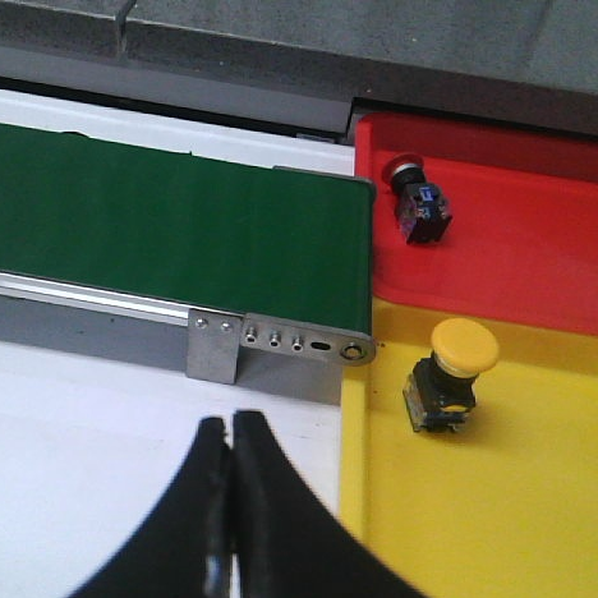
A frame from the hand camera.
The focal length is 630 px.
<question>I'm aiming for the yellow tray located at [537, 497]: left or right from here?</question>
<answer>Right</answer>
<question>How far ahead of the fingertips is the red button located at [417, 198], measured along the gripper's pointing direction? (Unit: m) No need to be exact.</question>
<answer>0.41 m</answer>
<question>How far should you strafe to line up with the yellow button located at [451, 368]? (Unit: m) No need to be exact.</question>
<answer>Right 0.12 m</answer>
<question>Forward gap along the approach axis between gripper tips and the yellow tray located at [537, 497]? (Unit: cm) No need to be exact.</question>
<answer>22 cm</answer>
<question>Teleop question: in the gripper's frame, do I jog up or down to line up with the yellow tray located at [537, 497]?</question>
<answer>Down</answer>
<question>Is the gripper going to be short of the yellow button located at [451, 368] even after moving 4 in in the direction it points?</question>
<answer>Yes</answer>
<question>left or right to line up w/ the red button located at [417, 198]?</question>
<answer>Right</answer>
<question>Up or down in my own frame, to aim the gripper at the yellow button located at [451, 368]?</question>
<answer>Down</answer>
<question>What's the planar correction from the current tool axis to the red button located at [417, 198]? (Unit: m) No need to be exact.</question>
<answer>Right 0.15 m, down 0.04 m</answer>
